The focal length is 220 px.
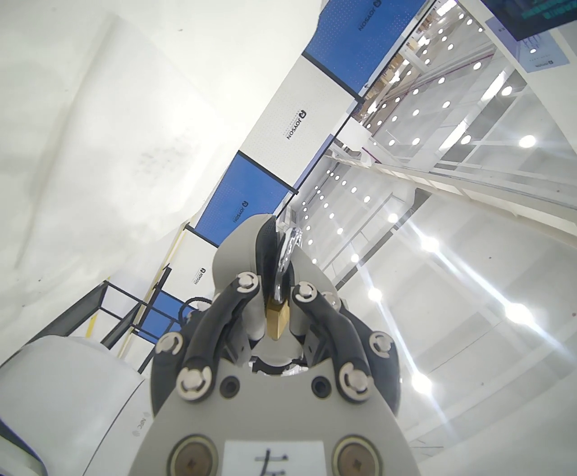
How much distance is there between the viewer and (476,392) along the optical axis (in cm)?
435.8

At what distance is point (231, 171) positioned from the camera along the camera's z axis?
11.729ft

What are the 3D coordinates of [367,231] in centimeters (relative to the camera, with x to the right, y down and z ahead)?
(341.3, -34.2, 841.1)

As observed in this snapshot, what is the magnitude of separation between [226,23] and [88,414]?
56.5cm

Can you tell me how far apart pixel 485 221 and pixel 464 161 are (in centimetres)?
205.4

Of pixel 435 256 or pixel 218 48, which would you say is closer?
pixel 218 48

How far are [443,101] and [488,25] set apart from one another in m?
6.894

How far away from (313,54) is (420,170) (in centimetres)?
627.0

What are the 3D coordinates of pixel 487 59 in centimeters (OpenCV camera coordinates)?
(677.8, -591.4, 618.5)

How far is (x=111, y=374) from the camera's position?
0.382 metres

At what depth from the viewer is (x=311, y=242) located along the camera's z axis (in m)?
10.823

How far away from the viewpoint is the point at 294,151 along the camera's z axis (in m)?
3.292

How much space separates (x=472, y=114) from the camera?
6.168 metres

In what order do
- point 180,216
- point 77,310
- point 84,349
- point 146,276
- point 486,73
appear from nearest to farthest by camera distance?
point 84,349
point 180,216
point 77,310
point 146,276
point 486,73

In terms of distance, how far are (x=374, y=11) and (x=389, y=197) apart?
6560mm

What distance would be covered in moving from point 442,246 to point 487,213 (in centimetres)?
132.8

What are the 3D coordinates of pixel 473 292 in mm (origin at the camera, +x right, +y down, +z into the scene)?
(4718, 1290, 5034)

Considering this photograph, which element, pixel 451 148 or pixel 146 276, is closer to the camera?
pixel 146 276

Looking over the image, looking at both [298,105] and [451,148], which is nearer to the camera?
[298,105]

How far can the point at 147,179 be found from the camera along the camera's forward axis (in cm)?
25.6

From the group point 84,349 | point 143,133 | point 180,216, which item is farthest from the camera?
point 180,216

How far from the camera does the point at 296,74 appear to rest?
2.865 m

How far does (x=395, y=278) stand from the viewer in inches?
270.64
